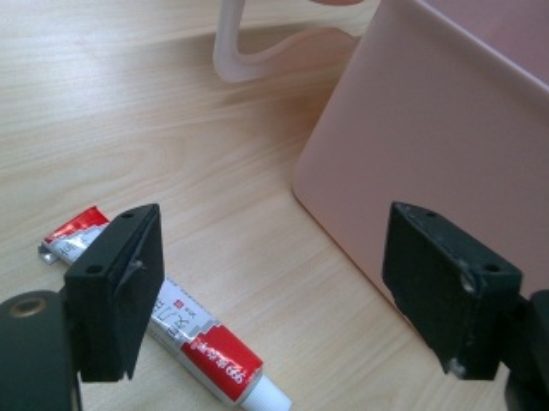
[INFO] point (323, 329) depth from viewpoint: 19 centimeters
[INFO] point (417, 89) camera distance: 16 centimeters
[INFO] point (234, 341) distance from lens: 15 centimeters
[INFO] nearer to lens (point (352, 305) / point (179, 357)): point (179, 357)
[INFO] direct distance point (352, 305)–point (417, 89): 11 centimeters
